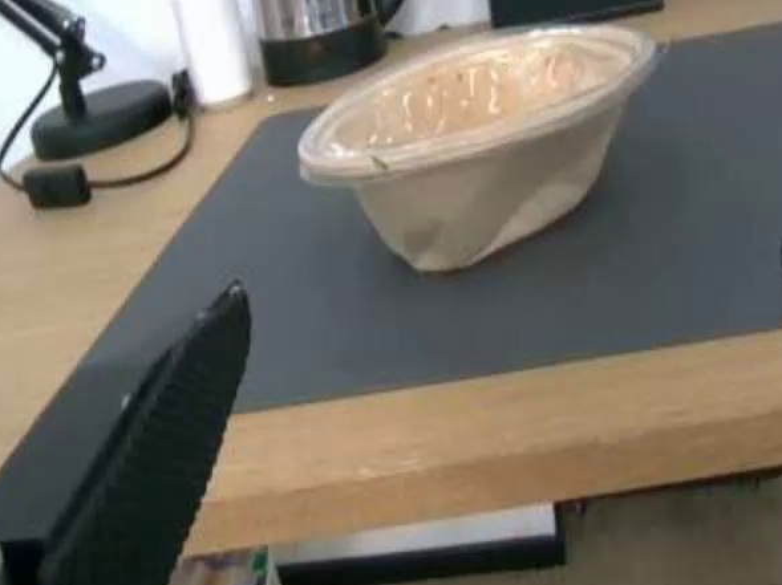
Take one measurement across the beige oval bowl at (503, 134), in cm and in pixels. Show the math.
Actual size ≈ 15.9 cm
Edge pixels: (358, 197), (649, 72)
Size in pixels = √((649 - 358)² + (197 - 72)²) = 317 px
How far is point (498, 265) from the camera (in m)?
0.353
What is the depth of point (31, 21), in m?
0.678
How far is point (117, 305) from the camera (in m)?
0.391
